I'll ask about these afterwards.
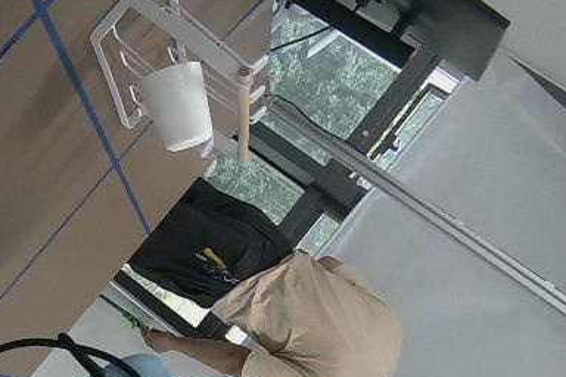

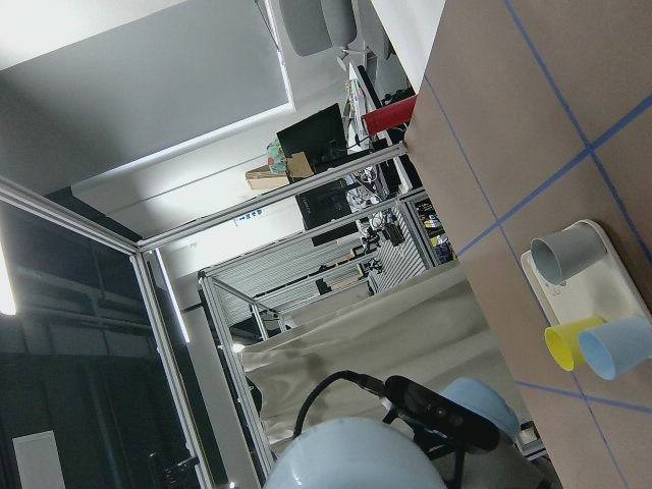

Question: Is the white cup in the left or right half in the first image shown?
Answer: left

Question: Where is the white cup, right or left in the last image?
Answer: right

